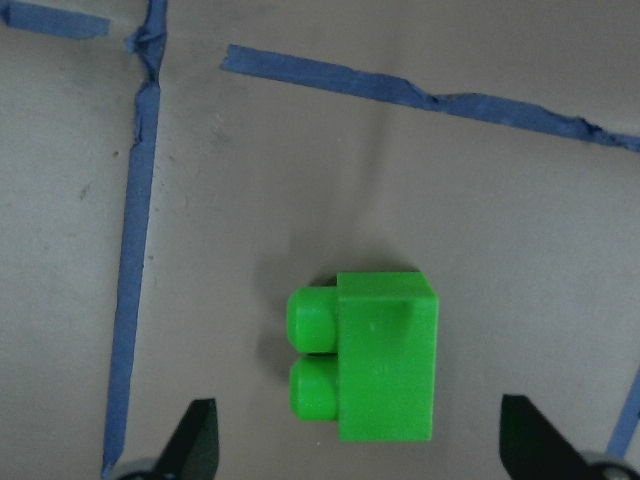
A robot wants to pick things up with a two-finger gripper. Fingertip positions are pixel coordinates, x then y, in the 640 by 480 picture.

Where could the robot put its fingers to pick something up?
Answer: [[267, 343], [447, 342]]

